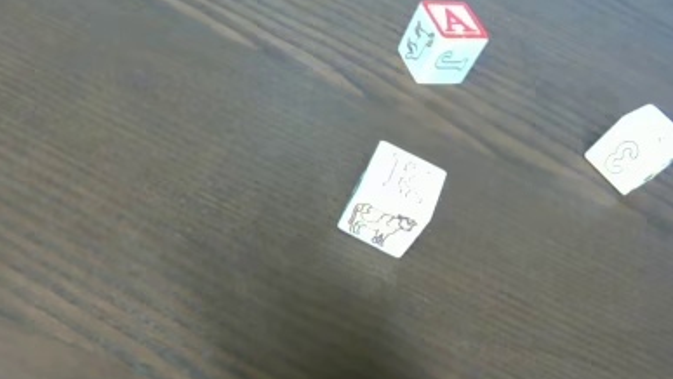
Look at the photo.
**Question:** To help someone find the cube at (646, 141), should I tell them to look right of the block at (390, 209) in the image?
**Answer:** yes

**Question:** Would pulling the cube at (646, 141) to the right bring it closer to the centre of the photo?
**Answer:** no

